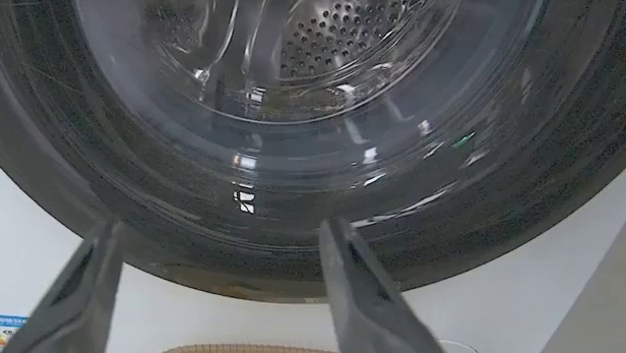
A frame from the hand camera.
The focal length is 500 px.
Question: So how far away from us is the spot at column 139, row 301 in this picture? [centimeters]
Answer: 46.3 cm

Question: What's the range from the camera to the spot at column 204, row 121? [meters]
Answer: 0.405 m

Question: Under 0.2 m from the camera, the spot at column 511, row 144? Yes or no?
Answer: no

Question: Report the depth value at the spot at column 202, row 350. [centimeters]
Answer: 44.8 cm

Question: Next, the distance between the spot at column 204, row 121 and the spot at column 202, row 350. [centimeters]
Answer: 21.6 cm

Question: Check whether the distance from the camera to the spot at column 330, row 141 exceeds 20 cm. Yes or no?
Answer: yes

